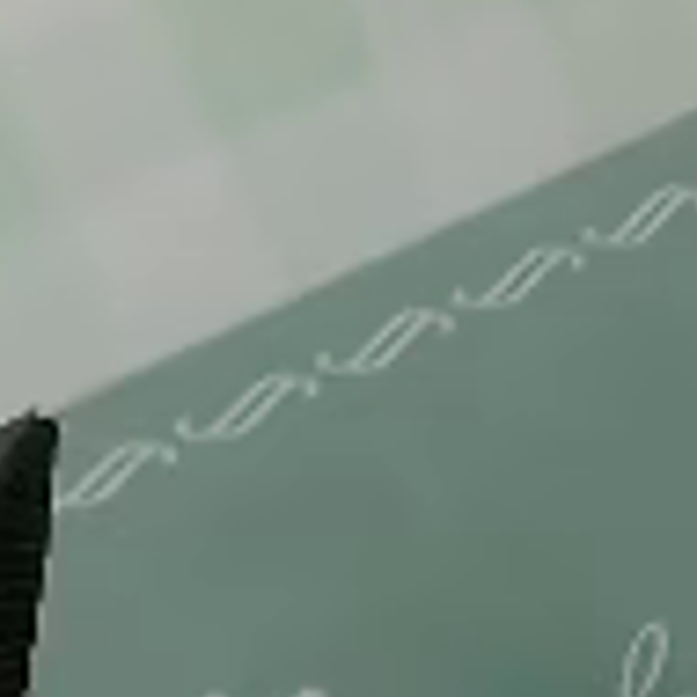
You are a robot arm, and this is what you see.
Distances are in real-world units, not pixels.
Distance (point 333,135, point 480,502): 3.6 in
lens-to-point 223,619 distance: 15.7 in
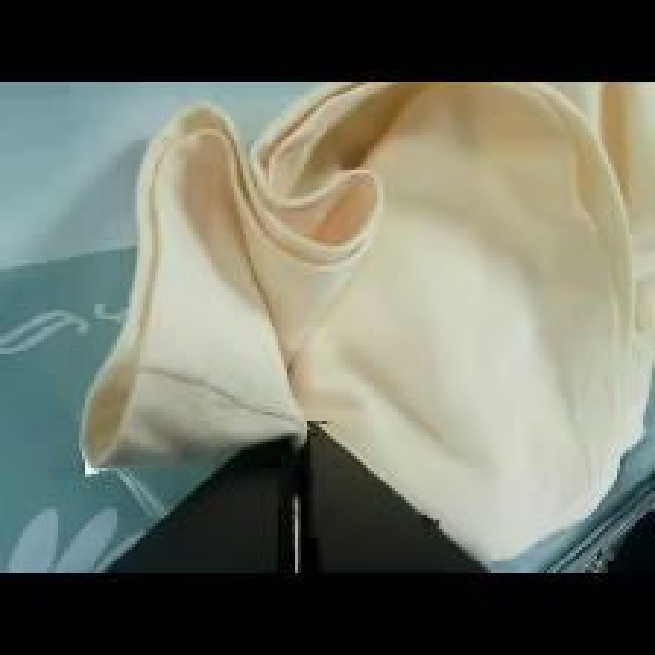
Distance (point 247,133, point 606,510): 21.1 in
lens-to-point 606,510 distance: 24.2 in
